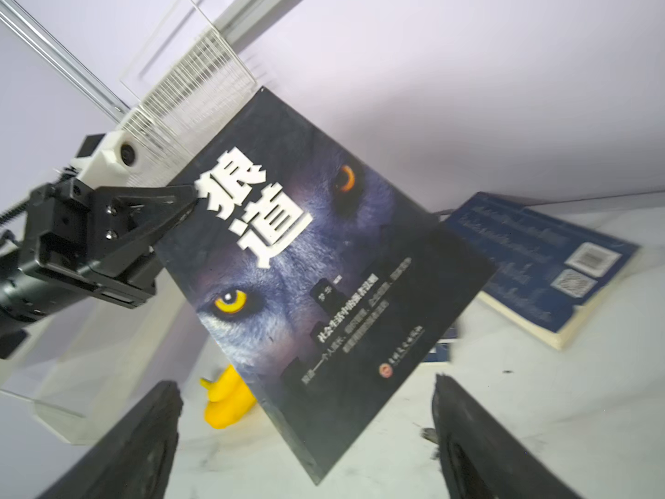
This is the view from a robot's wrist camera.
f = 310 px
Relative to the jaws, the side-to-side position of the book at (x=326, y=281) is 1.8 cm to the right.
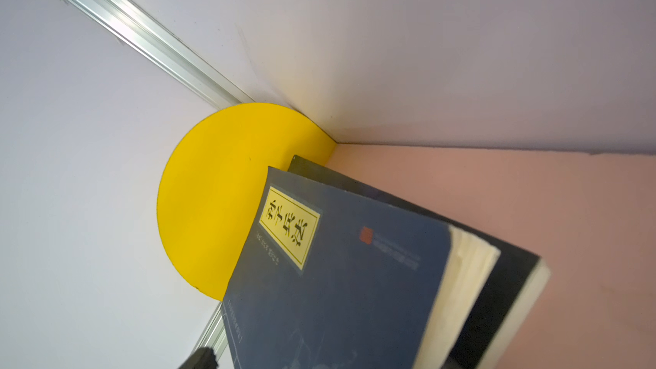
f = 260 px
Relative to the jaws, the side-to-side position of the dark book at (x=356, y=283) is 1.6 cm to the right.
